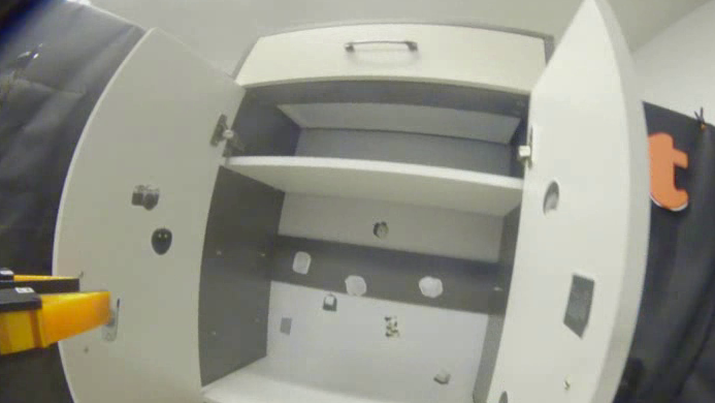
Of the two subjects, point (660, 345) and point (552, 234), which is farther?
point (660, 345)

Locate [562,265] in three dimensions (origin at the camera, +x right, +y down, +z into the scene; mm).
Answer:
(139, 44, 189)

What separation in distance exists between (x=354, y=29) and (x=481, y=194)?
1.131 ft

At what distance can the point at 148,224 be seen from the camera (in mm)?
345

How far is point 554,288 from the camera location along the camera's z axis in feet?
0.640

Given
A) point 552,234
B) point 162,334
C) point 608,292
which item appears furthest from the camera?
point 162,334

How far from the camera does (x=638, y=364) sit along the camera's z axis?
0.504 metres

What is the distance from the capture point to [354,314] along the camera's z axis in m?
0.604

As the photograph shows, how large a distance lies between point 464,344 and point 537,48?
580 mm

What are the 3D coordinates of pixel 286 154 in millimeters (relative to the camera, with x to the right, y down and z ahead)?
(-145, -111, 656)

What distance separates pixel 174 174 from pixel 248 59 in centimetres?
24.7

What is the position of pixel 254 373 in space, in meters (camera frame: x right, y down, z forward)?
(-0.213, 0.347, 0.525)

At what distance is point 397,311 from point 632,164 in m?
0.536

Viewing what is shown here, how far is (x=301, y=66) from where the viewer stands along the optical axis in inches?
17.69

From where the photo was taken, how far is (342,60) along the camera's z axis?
434 millimetres

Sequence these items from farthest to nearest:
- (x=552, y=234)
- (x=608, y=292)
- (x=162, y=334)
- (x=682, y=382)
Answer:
(x=682, y=382) → (x=162, y=334) → (x=552, y=234) → (x=608, y=292)

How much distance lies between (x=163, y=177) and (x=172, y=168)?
0.019 meters

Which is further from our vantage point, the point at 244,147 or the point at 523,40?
the point at 244,147

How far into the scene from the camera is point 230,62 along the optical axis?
48.9 cm

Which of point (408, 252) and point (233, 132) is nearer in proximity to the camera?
point (233, 132)

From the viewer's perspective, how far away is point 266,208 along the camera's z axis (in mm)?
618

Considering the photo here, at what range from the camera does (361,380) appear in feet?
1.840

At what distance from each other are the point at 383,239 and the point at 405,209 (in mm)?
78
